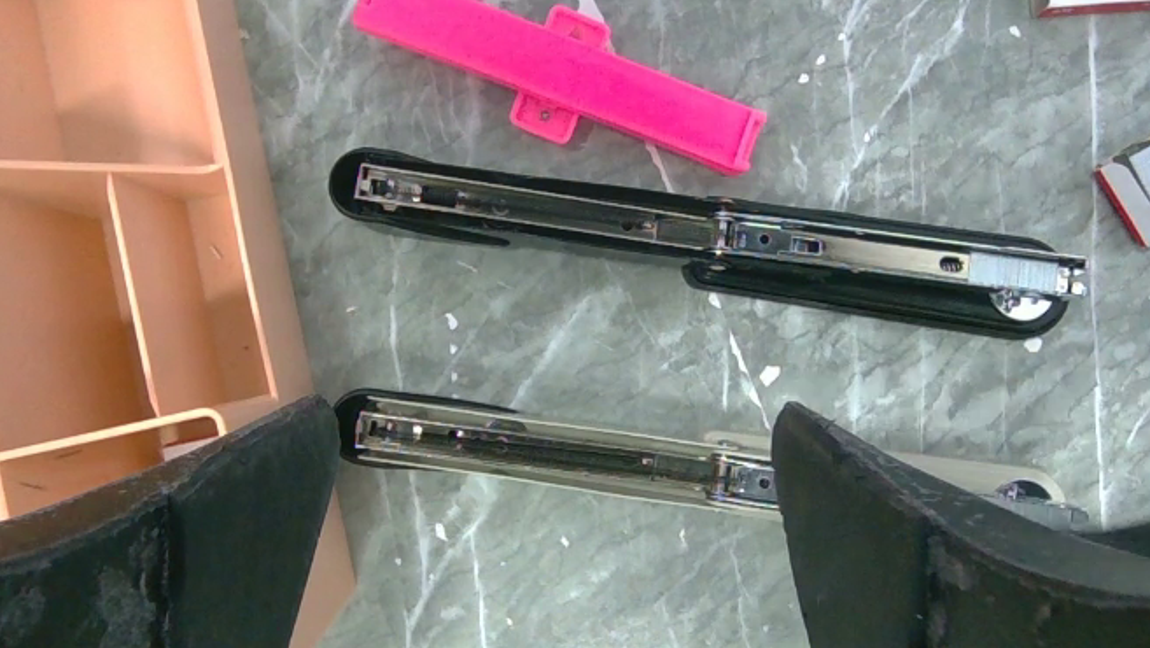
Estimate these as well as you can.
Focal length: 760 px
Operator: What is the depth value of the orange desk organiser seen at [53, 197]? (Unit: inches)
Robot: 9 inches
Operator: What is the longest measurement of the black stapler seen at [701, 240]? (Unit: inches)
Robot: 11 inches
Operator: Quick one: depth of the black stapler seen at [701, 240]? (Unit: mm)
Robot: 278 millimeters
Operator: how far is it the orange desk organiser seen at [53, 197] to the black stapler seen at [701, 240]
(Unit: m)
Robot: 0.22 meters
